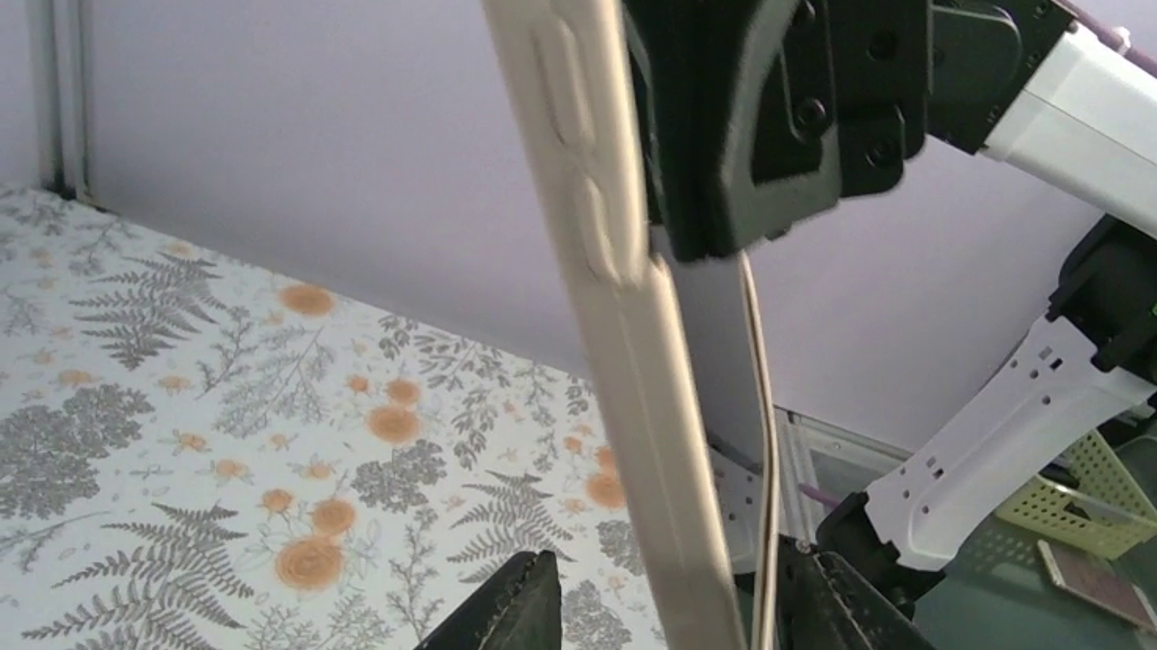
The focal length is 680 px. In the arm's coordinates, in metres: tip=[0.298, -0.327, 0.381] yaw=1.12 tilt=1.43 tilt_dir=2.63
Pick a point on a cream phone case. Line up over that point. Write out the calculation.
Cream phone case: at (551, 8)
Going straight down, the gripper lands at: (680, 589)
Error right in the picture ≈ -0.039 m
Error up in the picture ≈ 0.005 m
Picture right, in the arm's axes = (cos(yaw), sin(yaw)) = (cos(1.12), sin(1.12)) = (0.436, 0.900)
Picture up, in the arm's axes = (-sin(yaw), cos(yaw)) = (-0.900, 0.436)
Move = error right × picture right + error up × picture up = -0.039 × (0.436, 0.900) + 0.005 × (-0.900, 0.436) = (-0.022, -0.033) m
Goal = tip + move = (0.298, -0.327) + (-0.022, -0.033) = (0.276, -0.360) m
Distance to move = √((-0.022)² + (-0.033)²) = 0.040 m
Lined up before the move (within 0.02 m)? 0.040 ≥ 0.02, so no
